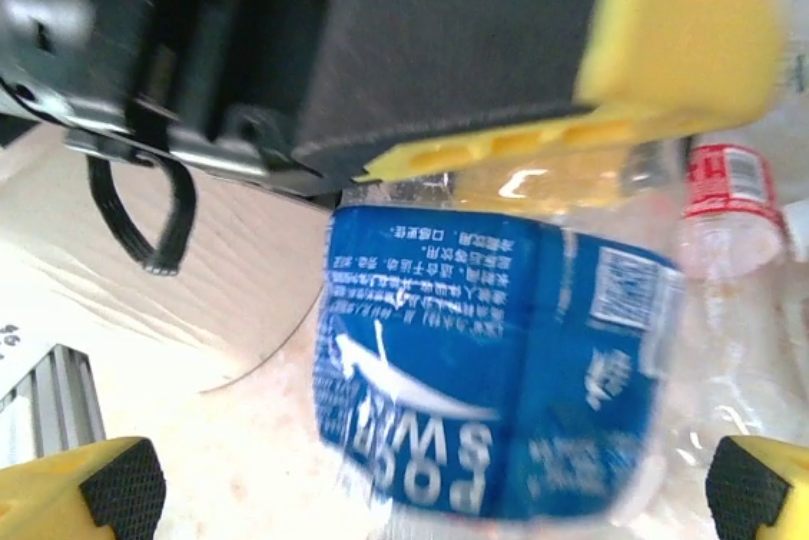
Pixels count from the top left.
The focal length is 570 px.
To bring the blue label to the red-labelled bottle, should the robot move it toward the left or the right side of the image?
right
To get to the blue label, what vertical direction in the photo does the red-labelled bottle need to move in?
down
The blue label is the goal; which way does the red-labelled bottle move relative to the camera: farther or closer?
closer
